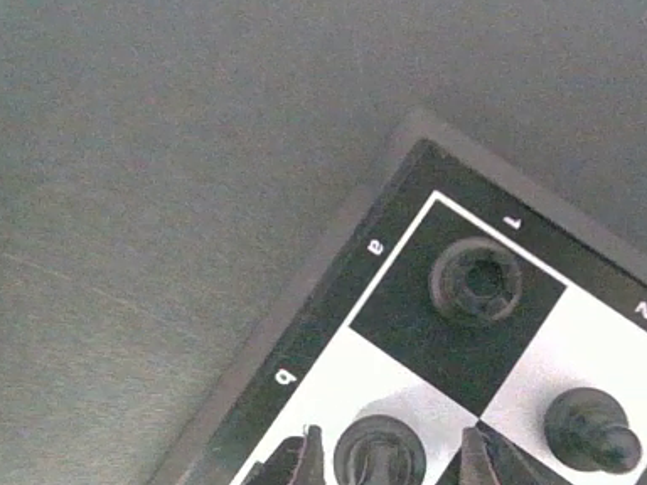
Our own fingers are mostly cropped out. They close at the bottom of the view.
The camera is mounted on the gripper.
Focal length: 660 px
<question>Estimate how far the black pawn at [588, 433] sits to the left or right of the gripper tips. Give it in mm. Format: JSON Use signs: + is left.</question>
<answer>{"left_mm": -34}</answer>
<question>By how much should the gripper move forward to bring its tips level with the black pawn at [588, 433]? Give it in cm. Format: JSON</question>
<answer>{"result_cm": 1.8}</answer>
